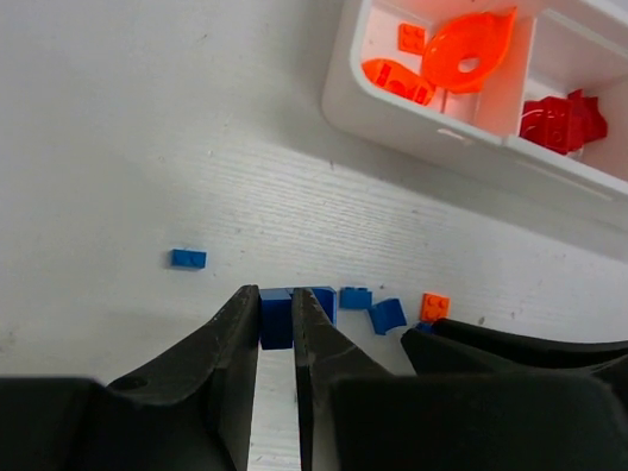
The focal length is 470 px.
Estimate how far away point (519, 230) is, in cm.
29.4
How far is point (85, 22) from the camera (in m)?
0.22
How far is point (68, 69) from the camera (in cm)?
21.5
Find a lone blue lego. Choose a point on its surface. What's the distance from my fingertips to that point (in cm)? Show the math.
Where the fingertips would meet: at (283, 297), depth ≈ 14.9 cm
Lone blue lego: at (188, 258), depth ≈ 22.0 cm
Ahead = object depth - fingertip depth = 22.0 - 14.9 = 7.1 cm
Right of the fingertips ≈ -4.7 cm
Down from the fingertips ≈ -1.1 cm
Straight-line distance = √(ahead² + right² + down²) = √(7.1² + (-4.7)² + (-1.1)²) = 8.6 cm
